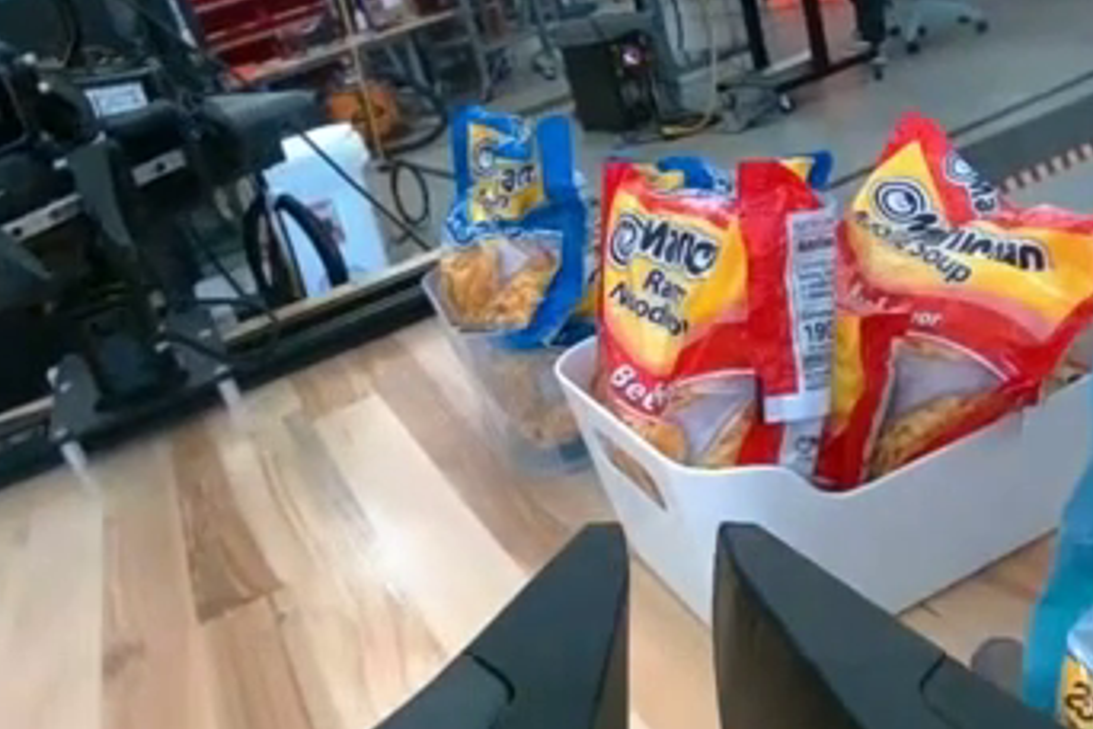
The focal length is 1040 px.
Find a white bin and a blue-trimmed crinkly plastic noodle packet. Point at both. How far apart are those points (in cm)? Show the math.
White bin: pixel (941, 516), depth ≈ 33.0 cm
Blue-trimmed crinkly plastic noodle packet: pixel (516, 228), depth ≈ 47.3 cm
Difference in the image plane ≈ 18.3 cm
Depth difference = 47.3 - 33.0 = 14.3 cm
Distance = √(difference in the image plane² + depth difference²) = √(18.3² + 14.3²) = 23.2 cm
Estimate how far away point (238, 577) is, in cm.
45.4
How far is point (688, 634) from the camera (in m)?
0.35
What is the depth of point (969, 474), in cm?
33.0
